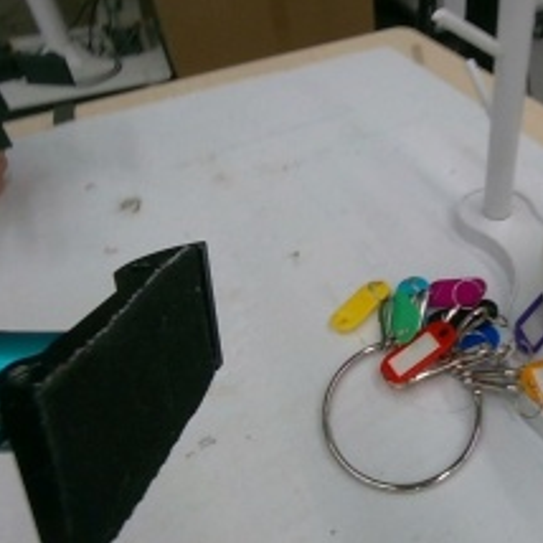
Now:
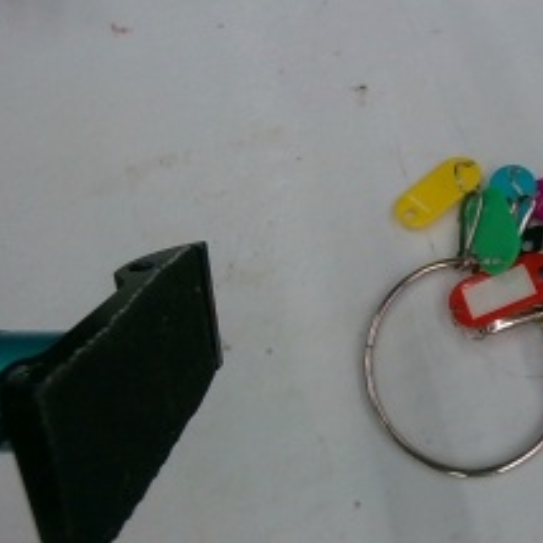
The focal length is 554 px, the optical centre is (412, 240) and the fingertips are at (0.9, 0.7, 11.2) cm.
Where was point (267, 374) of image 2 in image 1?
[248, 453]
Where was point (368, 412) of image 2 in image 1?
[332, 463]
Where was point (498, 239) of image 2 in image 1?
[406, 319]
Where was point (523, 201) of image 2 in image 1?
[421, 294]
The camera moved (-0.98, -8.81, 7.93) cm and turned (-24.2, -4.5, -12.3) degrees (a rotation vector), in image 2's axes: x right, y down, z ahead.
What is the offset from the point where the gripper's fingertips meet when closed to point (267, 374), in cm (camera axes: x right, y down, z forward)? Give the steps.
Same point in image 1: (248, 453)
Lens distortion: small
With the camera's turn undone = (248, 453) rotated by (24.2, 4.5, 12.3) degrees = (288, 177)
Disparity in y = 177 - 374 = -197 px
Pixels from centre = 177 - 240 = -63 px
Depth = (focal length * move down - pixels from centre * move ahead) / disparity = (554 * (-8.81) - (-63) * 7.93) / (-197) = (-4880.74 - (-499.59)) / (-197) = -4381.15 / (-197) = 22.2 cm
Right of the camera = (x - centre x) * depth / focal length = (267 - 412) * 22.2 / 554 = -5.8 cm
Down from the camera = (y - centre y) * depth / focal length = (374 - 240) * 22.2 / 554 = 5.4 cm
Offset = (right, down, depth) - fingertips = (-5.8, 5.4, 22.2) - (0.9, 0.7, 11.2) = (-6.7, 4.7, 11.0) cm
If I closed now, would that point be between the fingertips? no
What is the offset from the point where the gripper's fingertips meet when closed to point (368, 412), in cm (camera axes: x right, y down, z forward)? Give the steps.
Same point in image 1: (332, 463)
Lens distortion: small
With the camera's turn undone = (332, 463) rotated by (24.2, 4.5, 12.3) degrees = (362, 203)
Disparity in y = 203 - 412 = -209 px
Pixels from centre = 203 - 240 = -37 px
Depth = (focal length * move down - pixels from centre * move ahead) / disparity = (554 * (-8.81) - (-37) * 7.93) / (-209) = (-4880.74 - (-293.41)) / (-209) = -4587.33 / (-209) = 21.9 cm
Right of the camera = (x - centre x) * depth / focal length = (368 - 412) * 21.9 / 554 = -1.7 cm
Down from the camera = (y - centre y) * depth / focal length = (412 - 240) * 21.9 / 554 = 6.8 cm
Offset = (right, down, depth) - fingertips = (-1.7, 6.8, 21.9) - (0.9, 0.7, 11.2) = (-2.6, 6.1, 10.7) cm
If I closed now, would that point be between the fingertips? no
